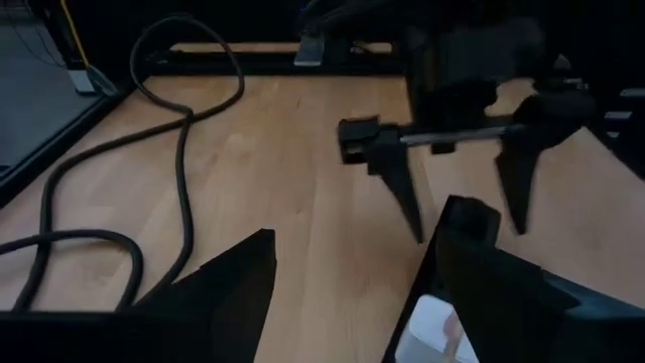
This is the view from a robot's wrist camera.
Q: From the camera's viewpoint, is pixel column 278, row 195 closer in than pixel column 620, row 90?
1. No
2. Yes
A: 2
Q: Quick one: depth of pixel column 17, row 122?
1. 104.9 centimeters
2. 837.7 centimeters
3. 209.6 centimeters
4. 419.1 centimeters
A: 3
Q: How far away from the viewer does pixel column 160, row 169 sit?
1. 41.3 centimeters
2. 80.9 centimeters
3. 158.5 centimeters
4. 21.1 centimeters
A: 1
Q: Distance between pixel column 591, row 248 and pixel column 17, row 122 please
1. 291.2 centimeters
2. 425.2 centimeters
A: 1
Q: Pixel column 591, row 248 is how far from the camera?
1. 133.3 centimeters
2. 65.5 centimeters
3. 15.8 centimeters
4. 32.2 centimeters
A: 4
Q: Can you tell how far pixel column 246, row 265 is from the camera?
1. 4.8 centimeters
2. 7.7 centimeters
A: 2
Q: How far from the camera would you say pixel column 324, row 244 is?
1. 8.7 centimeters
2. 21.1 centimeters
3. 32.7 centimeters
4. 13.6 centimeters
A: 3
